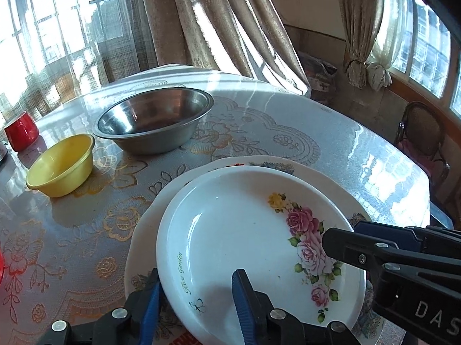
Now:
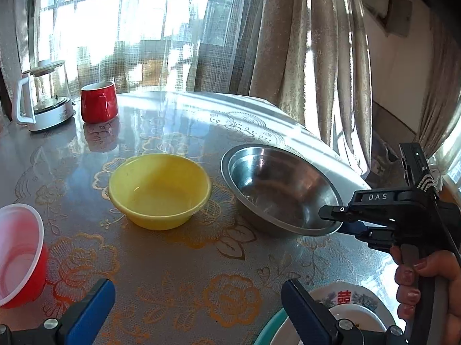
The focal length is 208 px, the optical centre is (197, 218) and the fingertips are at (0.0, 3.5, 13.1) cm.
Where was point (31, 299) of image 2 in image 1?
out of view
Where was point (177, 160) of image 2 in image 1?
[72, 140]
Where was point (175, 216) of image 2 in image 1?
[65, 173]
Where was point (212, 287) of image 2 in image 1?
[110, 215]
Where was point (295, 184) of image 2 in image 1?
[165, 109]
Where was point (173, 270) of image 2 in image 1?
[80, 215]
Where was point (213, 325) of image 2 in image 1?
[113, 243]
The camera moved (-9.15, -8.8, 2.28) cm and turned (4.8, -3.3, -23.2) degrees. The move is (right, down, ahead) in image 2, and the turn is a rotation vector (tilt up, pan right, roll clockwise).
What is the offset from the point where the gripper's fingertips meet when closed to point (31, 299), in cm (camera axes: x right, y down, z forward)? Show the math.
Match in image 1: out of view, so can't triangulate
Estimated depth ≈ 14.1 cm
Right of the camera ≈ -16.1 cm
Down from the camera ≈ 7.8 cm
Offset = (right, down, depth) - fingertips = (-16.1, 7.8, 14.1) - (0.0, 3.5, 13.1) = (-16.1, 4.3, 1.0) cm
Between the fingers? no
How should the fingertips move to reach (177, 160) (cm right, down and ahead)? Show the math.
Match in image 1: (72, 140)
Lens distortion: too large to triangulate
Estimated depth ≈ 25.8 cm
Right of the camera ≈ -2.6 cm
Down from the camera ≈ -7.5 cm
Offset = (right, down, depth) - fingertips = (-2.6, -7.5, 25.8) - (0.0, 3.5, 13.1) = (-2.6, -11.0, 12.7) cm
Between the fingers? no
